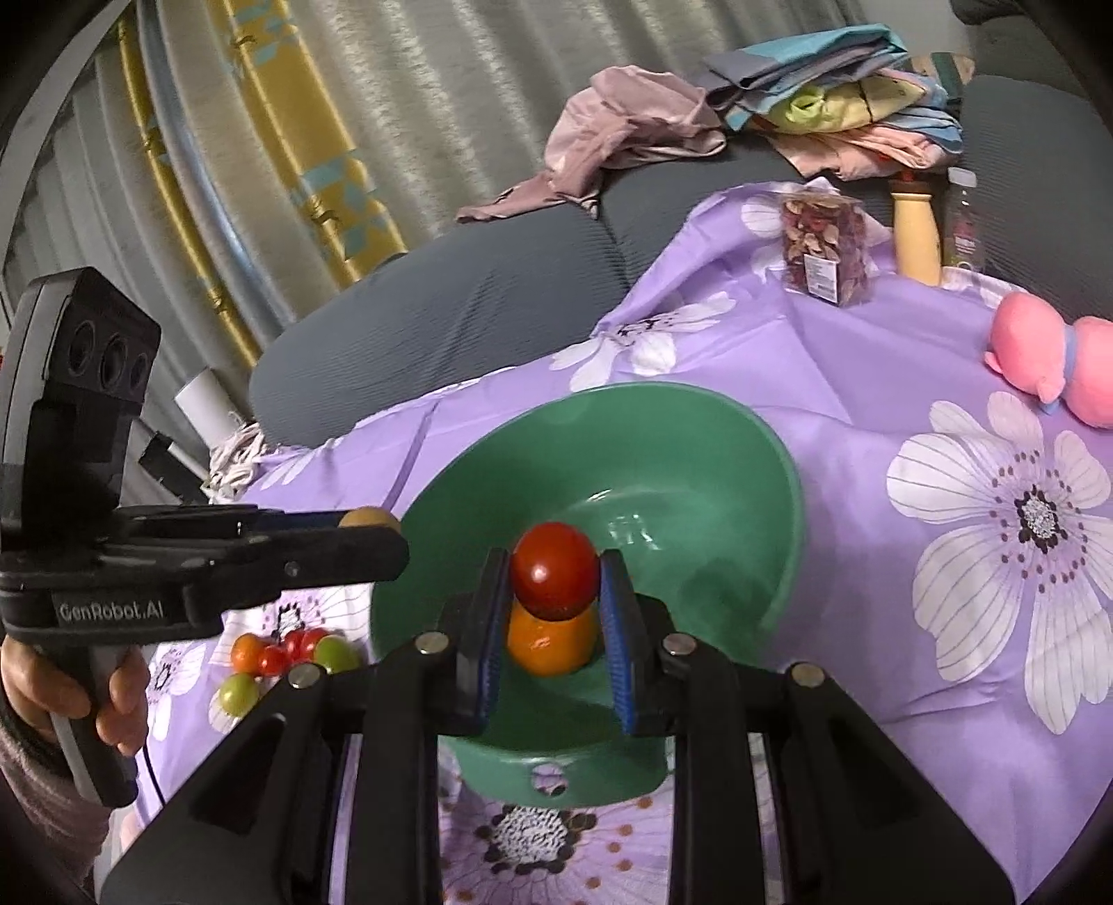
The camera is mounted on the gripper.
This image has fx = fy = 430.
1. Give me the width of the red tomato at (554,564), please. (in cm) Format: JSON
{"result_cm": 2.3}
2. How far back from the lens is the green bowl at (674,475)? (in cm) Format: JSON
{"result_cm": 24.7}
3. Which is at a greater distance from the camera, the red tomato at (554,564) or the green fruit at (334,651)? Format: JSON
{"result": "green fruit"}
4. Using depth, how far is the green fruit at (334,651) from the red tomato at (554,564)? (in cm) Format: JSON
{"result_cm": 22.8}
